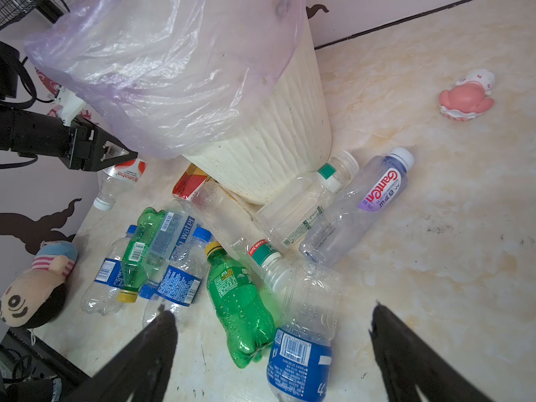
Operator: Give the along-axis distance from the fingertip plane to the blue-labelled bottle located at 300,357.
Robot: 71 millimetres
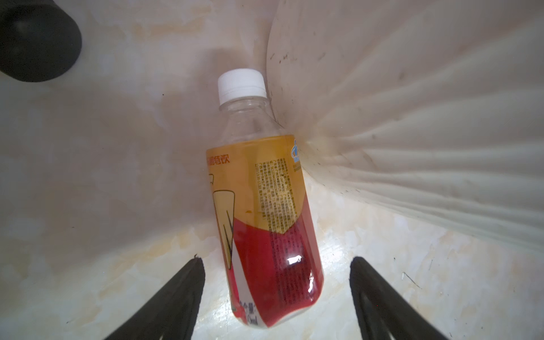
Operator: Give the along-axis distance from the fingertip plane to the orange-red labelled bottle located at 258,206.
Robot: 14 millimetres
